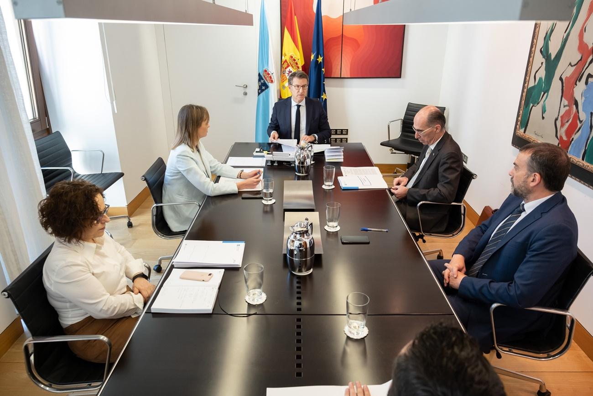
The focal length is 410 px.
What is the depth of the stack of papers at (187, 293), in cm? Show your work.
Edges: (150, 311), (223, 269)
Actual size ~ 33.7 cm
Size in the image = sqrt((223 - 150)**2 + (311 - 269)**2) = 84 px
Distance = focal length * actual size / size in the image = 410 * 33.7 / 84 = 164.5 cm
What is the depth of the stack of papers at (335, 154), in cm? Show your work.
Edges: (324, 154), (343, 154)
Actual size ~ 16.3 cm
Size in the image = 343 - 324 = 19 px
Distance = focal length * actual size / size in the image = 410 * 16.3 / 19 = 351.7 cm
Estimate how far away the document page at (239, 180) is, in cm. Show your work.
Edges: (219, 180), (261, 179)
Actual size ~ 31.5 cm
Size in the image = sqrt((261 - 219)**2 + (180 - 179)**2) = 42 px
Distance = focal length * actual size / size in the image = 410 * 31.5 / 42 = 307.5 cm
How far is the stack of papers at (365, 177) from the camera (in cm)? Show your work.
Edges: (337, 178), (383, 178)
Actual size ~ 33.8 cm
Size in the image = 383 - 337 = 46 px
Distance = focal length * actual size / size in the image = 410 * 33.8 / 46 = 301.3 cm
